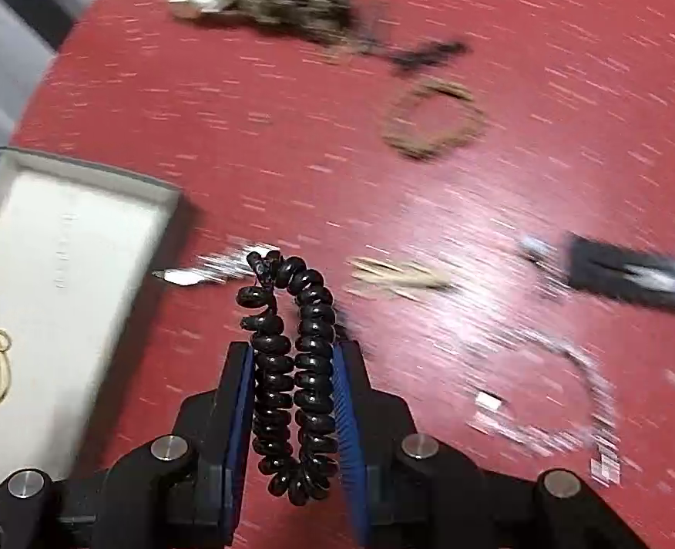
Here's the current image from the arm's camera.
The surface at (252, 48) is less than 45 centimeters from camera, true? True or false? True
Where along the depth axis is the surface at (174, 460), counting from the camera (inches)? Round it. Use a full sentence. Looking through the camera, the surface at (174, 460) is about 3 inches away.
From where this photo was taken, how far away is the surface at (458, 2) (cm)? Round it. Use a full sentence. Relative to the camera, the surface at (458, 2) sits at a depth of 30 centimeters.
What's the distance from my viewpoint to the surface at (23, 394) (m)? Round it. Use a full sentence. In this image, the depth of the surface at (23, 394) is roughly 0.27 meters.
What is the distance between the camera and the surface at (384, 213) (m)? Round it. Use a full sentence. From where the picture was taken, the surface at (384, 213) is about 0.26 meters away.
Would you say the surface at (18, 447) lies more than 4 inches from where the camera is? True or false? True
